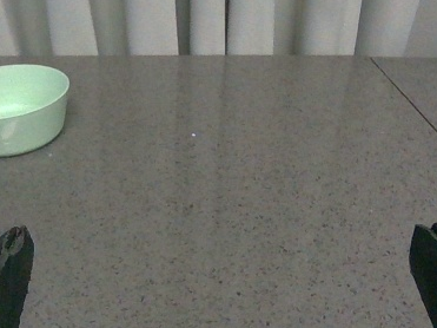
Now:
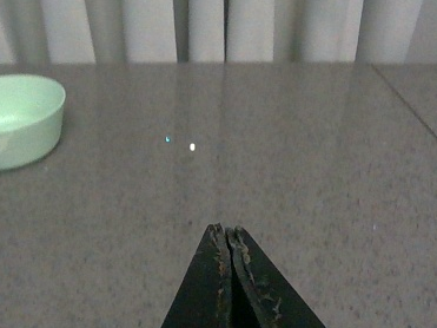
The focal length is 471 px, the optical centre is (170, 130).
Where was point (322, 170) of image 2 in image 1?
[320, 157]
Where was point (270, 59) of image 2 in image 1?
[270, 52]
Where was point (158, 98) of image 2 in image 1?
[160, 89]
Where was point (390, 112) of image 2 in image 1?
[388, 104]
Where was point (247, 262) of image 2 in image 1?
on the gripper
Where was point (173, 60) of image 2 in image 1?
[175, 53]
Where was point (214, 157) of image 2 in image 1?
[215, 144]
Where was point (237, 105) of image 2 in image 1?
[237, 96]
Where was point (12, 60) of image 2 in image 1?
[15, 52]
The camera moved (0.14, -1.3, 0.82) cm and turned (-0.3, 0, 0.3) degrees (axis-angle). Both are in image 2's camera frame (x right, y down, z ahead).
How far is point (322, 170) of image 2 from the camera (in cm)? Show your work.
Same point in image 1: (320, 157)
Lens distortion: small
Without the rotation = (320, 157) rotated by (0.3, 0, -0.3) degrees = (320, 154)
Shift in y = 154 − 170 = -16 px
Pixels from centre = 154 − 130 = 24 px
Depth = (focal length × move down − pixels from centre × move ahead) / shift = (471 × (-1.3) − 24 × 0.82) / (-16) = (-612.3 − 19.68) / (-16) = -631.98 / (-16) = 39.5 cm
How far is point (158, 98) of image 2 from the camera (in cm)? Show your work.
Same point in image 1: (160, 89)
Lens distortion: small
Without the rotation = (160, 89) rotated by (0.3, 0, -0.3) degrees = (160, 87)
Shift in y = 87 − 98 = -11 px
Pixels from centre = 87 − 130 = -43 px
Depth = (focal length × move down − pixels from centre × move ahead) / shift = (471 × (-1.3) − (-43) × 0.82) / (-11) = (-612.3 − (-35.26)) / (-11) = -577.04 / (-11) = 52.5 cm
